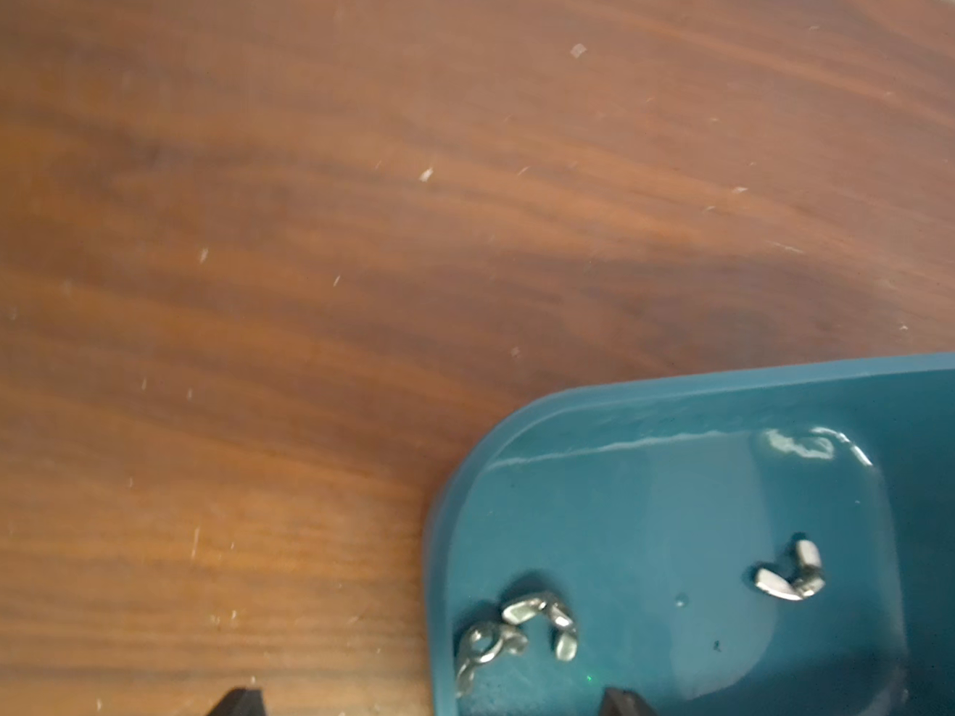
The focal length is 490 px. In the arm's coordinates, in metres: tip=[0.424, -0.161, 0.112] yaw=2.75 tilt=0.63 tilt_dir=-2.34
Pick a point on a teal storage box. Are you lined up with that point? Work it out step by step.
Teal storage box: at (916, 695)
Spot straight below the gripper: (364, 594)
Gap right in the image ~ 0.253 m
Gap up in the image ~ -0.054 m
Image right, in the arm's axes = (cos(yaw), sin(yaw)) = (cos(2.75), sin(2.75)) = (-0.924, 0.382)
Image up, in the arm's axes = (-sin(yaw), cos(yaw)) = (-0.382, -0.924)
Move = gap right * image right + gap up * image up = 0.253 * (-0.924, 0.382) + (-0.054) * (-0.382, -0.924) = (-0.213, 0.147) m
New position = tip + move = (0.424, -0.161) + (-0.213, 0.147) = (0.211, -0.014) m
Distance to move = sqrt((-0.213)**2 + 0.147**2) = 0.259 m
Lined up (within 0.02 m)? 0.259 >= 0.02, so no
